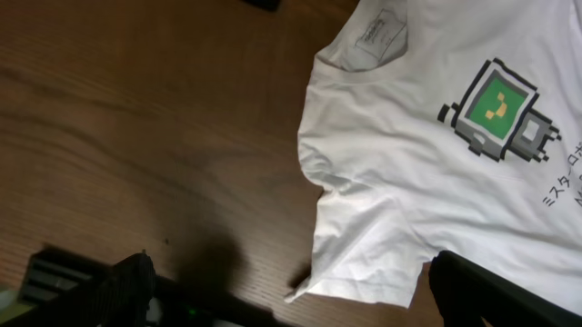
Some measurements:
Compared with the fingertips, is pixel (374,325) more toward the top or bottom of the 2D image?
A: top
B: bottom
B
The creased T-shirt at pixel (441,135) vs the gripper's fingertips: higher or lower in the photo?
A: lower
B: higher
B
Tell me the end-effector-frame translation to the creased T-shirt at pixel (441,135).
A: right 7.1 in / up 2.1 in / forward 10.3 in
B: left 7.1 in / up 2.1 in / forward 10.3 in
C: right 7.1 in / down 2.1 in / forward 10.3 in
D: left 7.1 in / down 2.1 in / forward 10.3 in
C
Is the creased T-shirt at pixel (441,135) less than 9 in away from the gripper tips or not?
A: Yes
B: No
B
